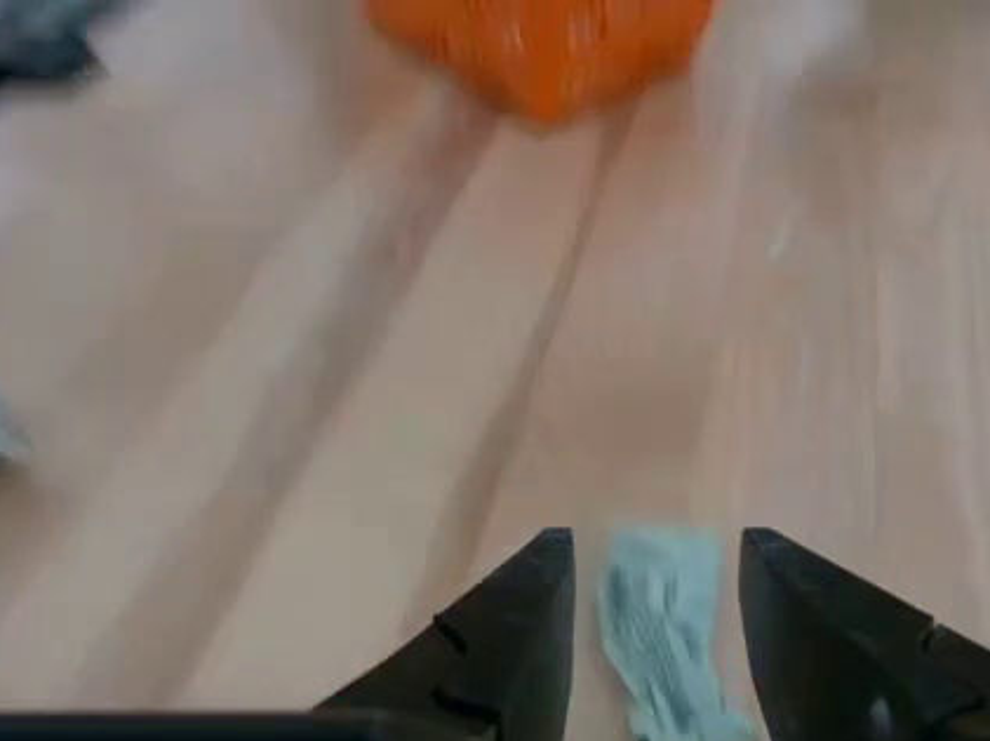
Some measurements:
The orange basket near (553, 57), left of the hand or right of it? Left
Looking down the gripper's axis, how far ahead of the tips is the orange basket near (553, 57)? Approx. 193 millimetres
